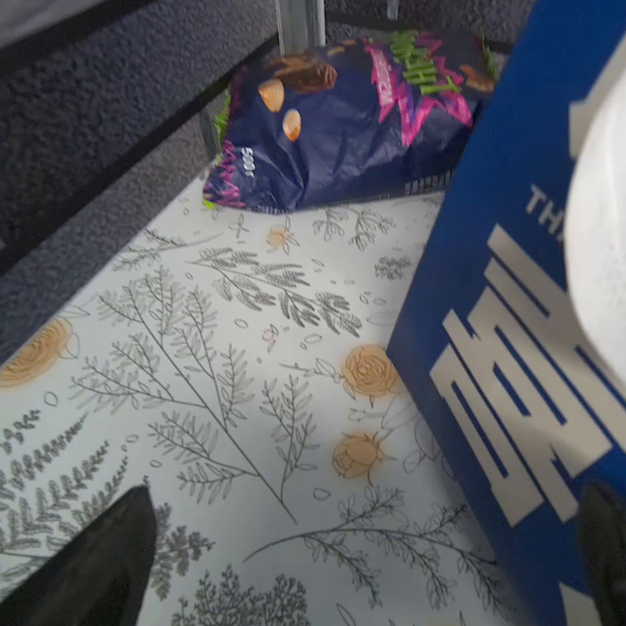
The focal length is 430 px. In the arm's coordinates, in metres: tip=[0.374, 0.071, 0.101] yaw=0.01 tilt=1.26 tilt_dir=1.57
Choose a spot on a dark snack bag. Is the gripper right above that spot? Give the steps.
Dark snack bag: pixel (338, 130)
Where the gripper would land: (354, 588)
Gap right in the image ≈ -0.011 m
Gap up in the image ≈ 0.210 m
Image right, in the arm's axes = (cos(yaw), sin(yaw)) = (cos(0.01), sin(0.01)) = (1.000, 0.010)
Image up, in the arm's axes = (-sin(yaw), cos(yaw)) = (-0.010, 1.000)
Move = gap right × image right + gap up × image up = -0.011 × (1.000, 0.010) + 0.210 × (-0.010, 1.000) = (-0.013, 0.210) m
Target = tip + move = (0.374, 0.071) + (-0.013, 0.210) = (0.361, 0.281) m
Length of the move = √((-0.013)² + 0.210²) = 0.210 m
Lined up (within 0.02 m)? 0.210 ≥ 0.02, so no
